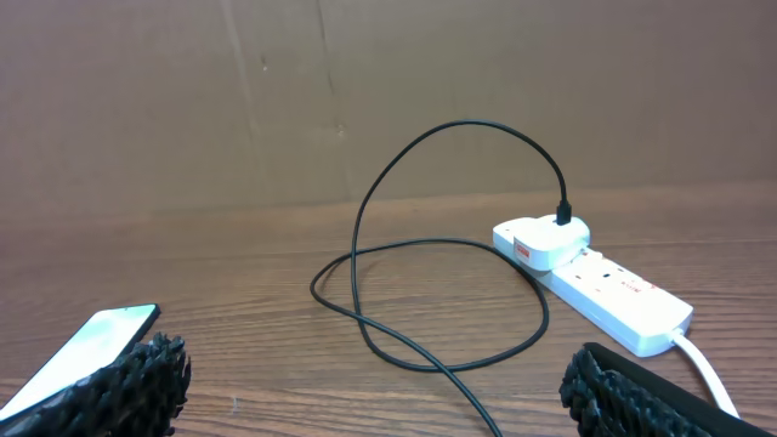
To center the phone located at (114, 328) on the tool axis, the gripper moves 285 millimeters left and 205 millimeters down.
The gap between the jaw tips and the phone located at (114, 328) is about 430 millimeters.
